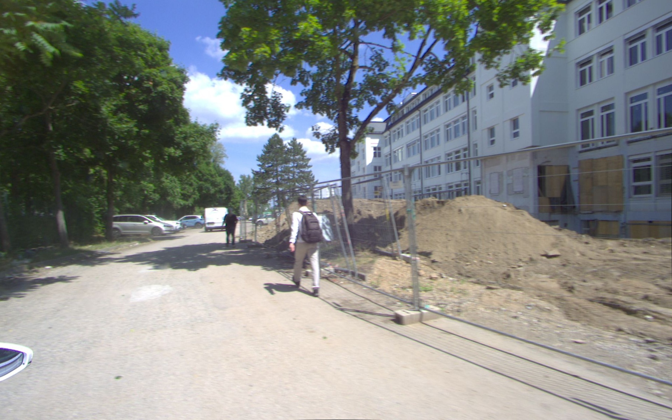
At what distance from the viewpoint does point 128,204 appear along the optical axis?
1219 inches

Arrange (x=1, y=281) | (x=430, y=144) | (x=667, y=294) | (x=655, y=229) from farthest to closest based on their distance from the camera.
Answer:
(x=430, y=144)
(x=655, y=229)
(x=1, y=281)
(x=667, y=294)

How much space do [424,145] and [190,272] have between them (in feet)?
164

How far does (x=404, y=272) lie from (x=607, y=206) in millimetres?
25564

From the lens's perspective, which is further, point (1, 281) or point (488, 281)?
point (1, 281)

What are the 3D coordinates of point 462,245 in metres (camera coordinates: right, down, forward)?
(3.66, 0.80, 9.94)

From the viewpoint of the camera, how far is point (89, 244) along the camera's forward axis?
14974mm

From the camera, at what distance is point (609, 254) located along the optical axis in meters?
10.3

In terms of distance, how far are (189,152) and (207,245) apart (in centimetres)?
623

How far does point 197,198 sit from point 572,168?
154 ft

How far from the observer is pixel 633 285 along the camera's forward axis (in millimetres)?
6514

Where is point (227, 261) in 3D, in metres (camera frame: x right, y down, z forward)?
(-3.25, 1.29, 10.27)

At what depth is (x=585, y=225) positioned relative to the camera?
27111mm

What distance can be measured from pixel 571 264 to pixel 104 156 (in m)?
19.5

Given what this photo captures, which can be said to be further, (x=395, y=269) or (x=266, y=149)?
(x=266, y=149)

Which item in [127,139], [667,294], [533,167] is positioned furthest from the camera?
[533,167]

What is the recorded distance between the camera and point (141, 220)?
26.7 metres

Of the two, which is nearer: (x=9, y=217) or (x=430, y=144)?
(x=9, y=217)

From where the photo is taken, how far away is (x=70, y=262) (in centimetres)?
1041

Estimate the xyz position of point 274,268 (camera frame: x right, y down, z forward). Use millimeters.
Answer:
(-1582, 1277, 8787)

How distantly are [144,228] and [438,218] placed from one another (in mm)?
22441

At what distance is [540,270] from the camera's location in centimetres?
837

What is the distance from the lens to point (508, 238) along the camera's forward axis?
9.81 m
